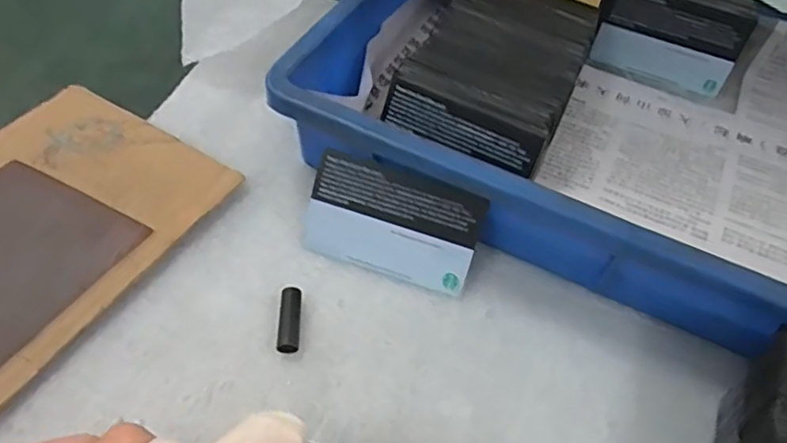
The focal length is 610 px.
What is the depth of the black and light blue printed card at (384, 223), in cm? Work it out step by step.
Opposite edges: (311, 194), (474, 248)
Actual size: about 8.5 cm
Size in the image = sqrt((474 - 311)^2 + (248 - 194)^2) = 172 px
Depth = focal length * actual size / size in the image = 610 * 8.5 / 172 = 30.1 cm
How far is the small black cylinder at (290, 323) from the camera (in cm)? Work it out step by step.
Opposite edges: (292, 286), (287, 353)
Actual size: about 3.1 cm
Size in the image = sqrt((292 - 287)^2 + (353 - 286)^2) = 67 px
Depth = focal length * actual size / size in the image = 610 * 3.1 / 67 = 28.2 cm
